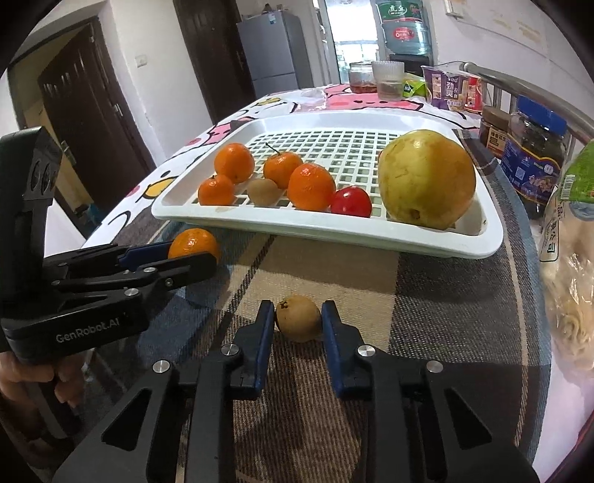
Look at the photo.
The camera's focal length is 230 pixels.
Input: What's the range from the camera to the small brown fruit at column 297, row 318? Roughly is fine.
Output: 11 centimeters, roughly.
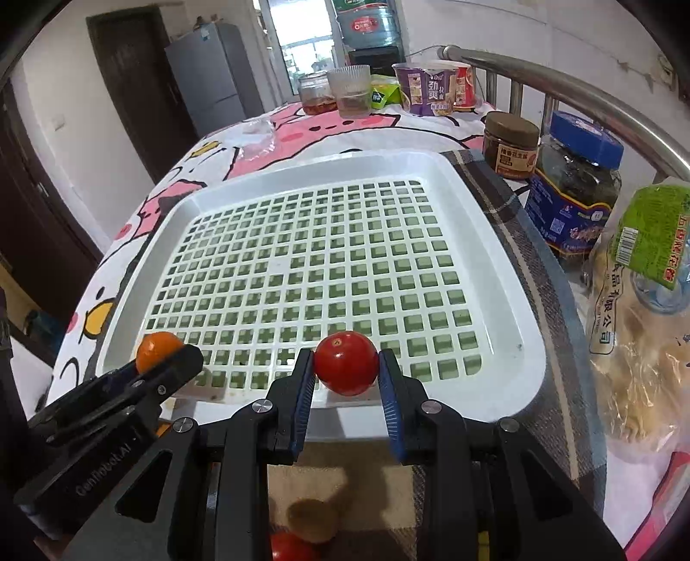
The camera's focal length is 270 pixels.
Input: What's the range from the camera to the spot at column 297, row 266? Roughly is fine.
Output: 20 centimeters, roughly.
